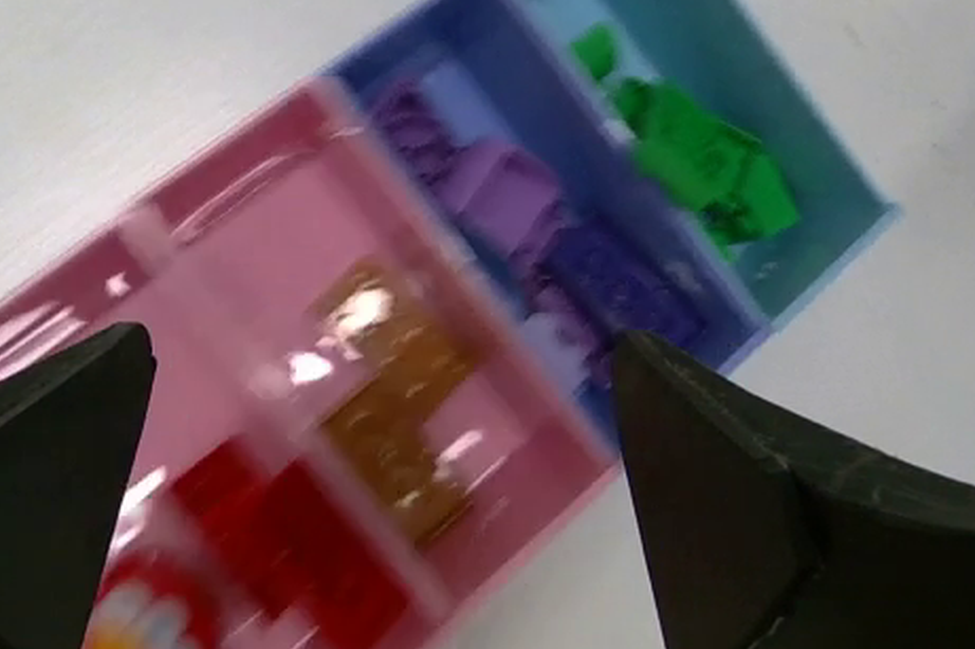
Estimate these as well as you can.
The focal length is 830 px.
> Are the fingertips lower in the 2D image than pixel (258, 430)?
Nope.
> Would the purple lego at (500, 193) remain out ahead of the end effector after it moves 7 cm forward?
yep
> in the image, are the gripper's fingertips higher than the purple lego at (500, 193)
Nope.
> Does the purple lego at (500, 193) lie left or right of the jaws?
Right, no doubt.
